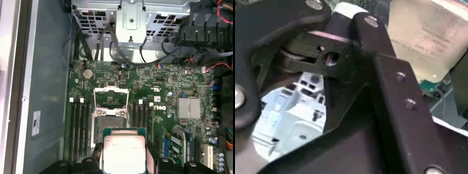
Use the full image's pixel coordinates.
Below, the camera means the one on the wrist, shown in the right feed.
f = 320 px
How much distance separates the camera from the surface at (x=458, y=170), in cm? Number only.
7.6
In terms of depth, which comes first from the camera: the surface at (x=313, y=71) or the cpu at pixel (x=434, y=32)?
surface at (x=313, y=71)
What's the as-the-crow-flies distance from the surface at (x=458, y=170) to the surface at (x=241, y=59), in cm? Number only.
5.6
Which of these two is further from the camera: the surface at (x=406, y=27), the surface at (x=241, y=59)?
surface at (x=406, y=27)
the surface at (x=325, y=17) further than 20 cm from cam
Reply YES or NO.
NO.
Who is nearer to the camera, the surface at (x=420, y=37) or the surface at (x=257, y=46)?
surface at (x=257, y=46)
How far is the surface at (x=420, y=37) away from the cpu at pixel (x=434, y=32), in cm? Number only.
0.7
